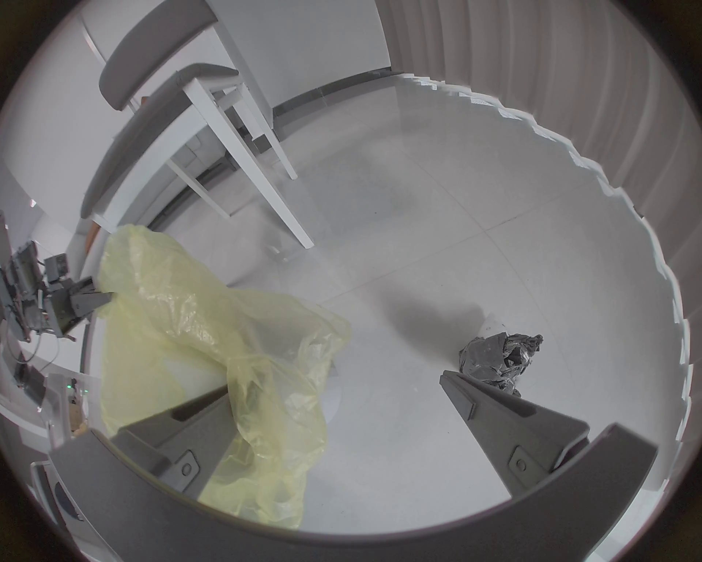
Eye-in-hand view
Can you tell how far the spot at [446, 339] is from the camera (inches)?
The depth is 12.2in.
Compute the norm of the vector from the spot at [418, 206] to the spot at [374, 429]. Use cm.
49.5cm or so.
